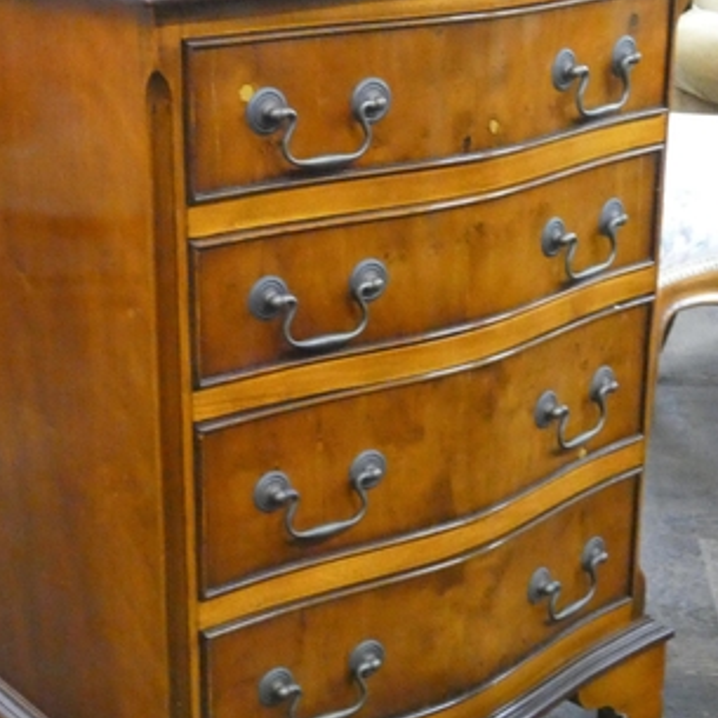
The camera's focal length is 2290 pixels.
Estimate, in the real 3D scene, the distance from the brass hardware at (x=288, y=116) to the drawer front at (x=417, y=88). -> 0.1 m
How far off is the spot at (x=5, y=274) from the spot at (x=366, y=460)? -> 0.3 m
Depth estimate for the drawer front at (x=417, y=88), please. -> 1.6 m
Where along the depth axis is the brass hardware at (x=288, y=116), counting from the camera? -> 1.5 m
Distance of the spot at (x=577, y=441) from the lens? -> 1.8 m
